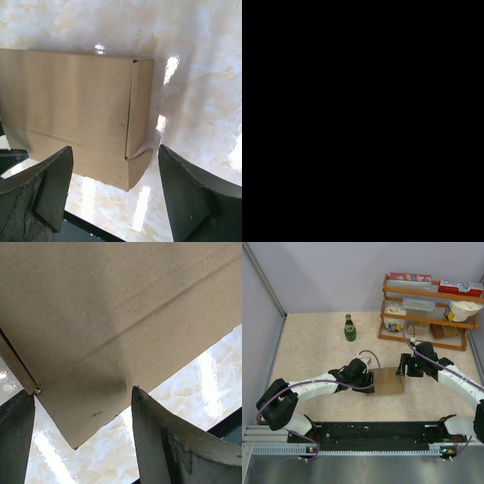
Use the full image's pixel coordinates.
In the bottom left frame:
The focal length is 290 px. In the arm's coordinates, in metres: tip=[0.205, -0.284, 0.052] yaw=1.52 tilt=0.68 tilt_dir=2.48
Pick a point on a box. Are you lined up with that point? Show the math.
Box: pixel (121, 269)
Spot straight below the gripper: (81, 396)
Offset right in the image ≈ 0.012 m
Offset up in the image ≈ 0.062 m
Image right, in the arm's axes = (cos(yaw), sin(yaw)) = (cos(1.52), sin(1.52)) = (0.051, 0.999)
Image up, in the arm's axes = (-sin(yaw), cos(yaw)) = (-0.999, 0.051)
Move = offset right * image right + offset up * image up = 0.012 * (0.051, 0.999) + 0.062 * (-0.999, 0.051) = (-0.061, 0.015) m
Goal = tip + move = (0.205, -0.284) + (-0.061, 0.015) = (0.144, -0.269) m
Distance to move = sqrt((-0.061)^2 + 0.015^2) = 0.063 m
Lined up (within 0.02 m)? 0.063 >= 0.02, so no
